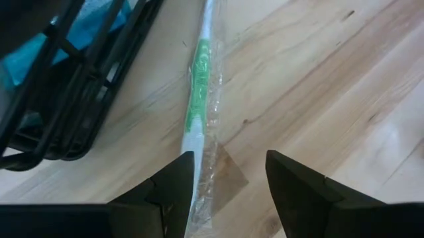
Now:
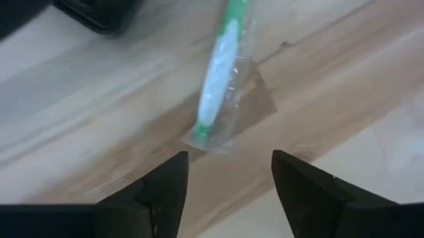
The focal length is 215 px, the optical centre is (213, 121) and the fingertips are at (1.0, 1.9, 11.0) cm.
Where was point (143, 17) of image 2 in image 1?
[108, 127]
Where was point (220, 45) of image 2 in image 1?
[188, 140]
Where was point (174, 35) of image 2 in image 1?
[142, 136]
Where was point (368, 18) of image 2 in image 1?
[313, 84]
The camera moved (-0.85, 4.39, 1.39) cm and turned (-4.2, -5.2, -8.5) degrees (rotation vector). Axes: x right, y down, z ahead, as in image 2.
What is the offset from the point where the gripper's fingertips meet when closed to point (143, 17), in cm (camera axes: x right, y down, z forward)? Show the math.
Same point in image 1: (108, 127)
Lens distortion: small
Corrected for the turn = (108, 127) rotated by (4.2, 5.2, 8.5) degrees = (132, 98)
Disparity in y = 98 - 17 = 81 px
Pixels from centre = 98 - 121 = -23 px
Depth = (focal length × move down - pixels from centre × move ahead) / disparity = (215 × 4.39 - (-23) × 1.39) / 81 = (943.85 - (-31.97)) / 81 = 975.82 / 81 = 12.0 cm
Right of the camera = (x - centre x) × depth / focal length = (143 - 213) × 12.0 / 215 = -3.9 cm
Down from the camera = (y - centre y) × depth / focal length = (17 - 121) × 12.0 / 215 = -5.8 cm
From the fingertips = (right, down, depth) - fingertips = (-3.9, -5.8, 12.0) - (1.0, 1.9, 11.0) = (-4.9, -7.7, 1.0) cm
Is that point where the fingertips would close? no
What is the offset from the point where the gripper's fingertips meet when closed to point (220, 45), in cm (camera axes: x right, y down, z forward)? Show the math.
Same point in image 1: (188, 140)
Lens distortion: small
Corrected for the turn = (188, 140) rotated by (4.2, 5.2, 8.5) degrees = (206, 122)
Disparity in y = 122 - 45 = 77 px
Pixels from centre = 122 - 121 = 1 px
Depth = (focal length × move down - pixels from centre × move ahead) / disparity = (215 × 4.39 - 1 × 1.39) / 77 = (943.85 - 1.39) / 77 = 942.46 / 77 = 12.2 cm
Right of the camera = (x - centre x) × depth / focal length = (220 - 213) × 12.2 / 215 = 0.4 cm
Down from the camera = (y - centre y) × depth / focal length = (45 - 121) × 12.2 / 215 = -4.3 cm
From the fingertips = (right, down, depth) - fingertips = (0.4, -4.3, 12.2) - (1.0, 1.9, 11.0) = (-0.6, -6.2, 1.2) cm
Is that point where the fingertips would close? no
